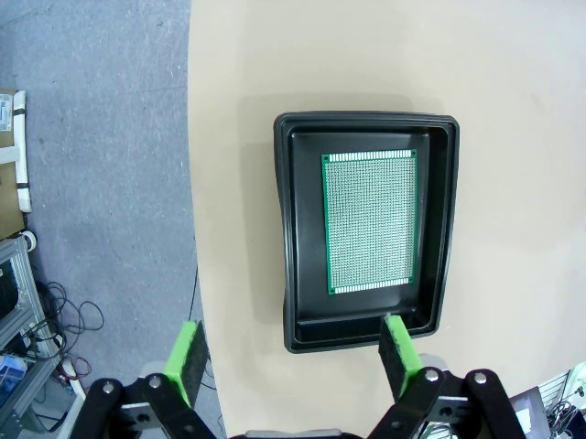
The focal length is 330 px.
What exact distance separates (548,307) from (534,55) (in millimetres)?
310

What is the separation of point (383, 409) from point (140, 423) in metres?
0.333

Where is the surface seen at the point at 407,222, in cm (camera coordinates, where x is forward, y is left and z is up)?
(27.1, -9.8, 0.1)

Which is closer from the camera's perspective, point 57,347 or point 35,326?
point 35,326

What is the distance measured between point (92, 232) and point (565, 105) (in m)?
1.371

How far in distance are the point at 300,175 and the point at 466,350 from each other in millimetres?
280

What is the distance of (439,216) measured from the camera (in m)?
0.251

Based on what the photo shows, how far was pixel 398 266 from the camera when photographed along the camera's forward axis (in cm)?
28.2

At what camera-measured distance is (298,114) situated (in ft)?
0.683

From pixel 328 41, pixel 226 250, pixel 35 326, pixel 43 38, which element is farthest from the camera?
pixel 35 326

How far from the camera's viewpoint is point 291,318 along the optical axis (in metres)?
0.255

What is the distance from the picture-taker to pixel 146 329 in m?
1.239

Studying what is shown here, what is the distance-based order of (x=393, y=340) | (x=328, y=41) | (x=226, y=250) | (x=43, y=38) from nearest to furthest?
(x=393, y=340)
(x=328, y=41)
(x=226, y=250)
(x=43, y=38)

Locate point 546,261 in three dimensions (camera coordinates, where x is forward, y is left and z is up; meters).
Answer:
(0.310, -0.301, -0.044)

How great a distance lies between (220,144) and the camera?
0.788 feet

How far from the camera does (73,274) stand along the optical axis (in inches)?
44.82

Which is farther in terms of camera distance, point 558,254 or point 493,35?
point 558,254

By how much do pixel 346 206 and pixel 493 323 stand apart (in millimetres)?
238

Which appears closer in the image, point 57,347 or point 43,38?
point 43,38

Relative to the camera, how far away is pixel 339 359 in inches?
12.06

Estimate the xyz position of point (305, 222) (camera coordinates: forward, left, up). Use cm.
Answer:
(26.2, -1.0, 0.1)

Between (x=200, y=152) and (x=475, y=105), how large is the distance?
24.0 cm

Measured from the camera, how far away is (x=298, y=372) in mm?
306
